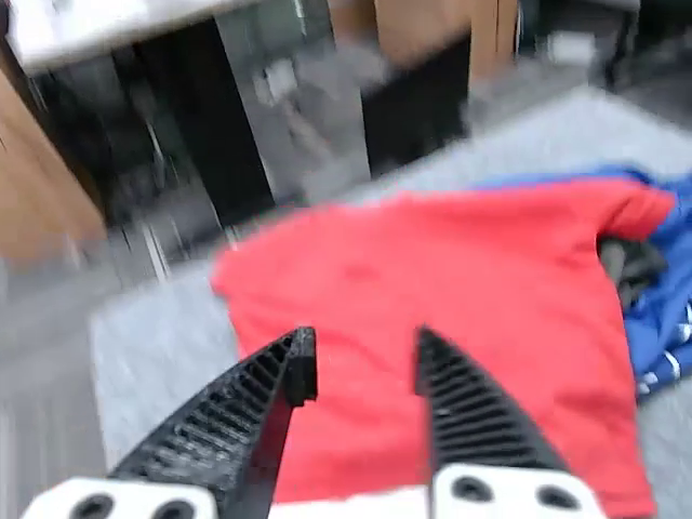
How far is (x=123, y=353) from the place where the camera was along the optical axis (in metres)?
0.423

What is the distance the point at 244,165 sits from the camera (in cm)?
136.5

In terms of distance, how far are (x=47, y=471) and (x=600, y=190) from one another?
1.168 m

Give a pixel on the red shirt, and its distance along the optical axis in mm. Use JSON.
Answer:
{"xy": [476, 314], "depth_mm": 362}

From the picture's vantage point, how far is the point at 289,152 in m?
1.643

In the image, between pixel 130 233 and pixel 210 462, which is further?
pixel 130 233

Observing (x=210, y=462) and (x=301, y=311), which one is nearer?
(x=210, y=462)

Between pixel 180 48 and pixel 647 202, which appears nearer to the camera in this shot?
pixel 647 202

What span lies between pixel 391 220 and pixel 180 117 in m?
0.906

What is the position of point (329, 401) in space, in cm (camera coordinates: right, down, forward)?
(-0.3, 10.3, 34.4)

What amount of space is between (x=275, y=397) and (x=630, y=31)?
6.835 feet

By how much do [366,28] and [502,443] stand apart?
7.378ft

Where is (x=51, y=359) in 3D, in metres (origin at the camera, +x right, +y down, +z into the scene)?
(-0.699, 0.263, 1.228)

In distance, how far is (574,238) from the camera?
367 mm

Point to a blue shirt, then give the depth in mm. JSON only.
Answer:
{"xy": [660, 314], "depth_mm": 329}

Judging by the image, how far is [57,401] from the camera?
1149 millimetres

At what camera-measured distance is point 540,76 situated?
1707 mm

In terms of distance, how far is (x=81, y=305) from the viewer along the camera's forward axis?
4.336 feet

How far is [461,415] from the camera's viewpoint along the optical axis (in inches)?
3.59
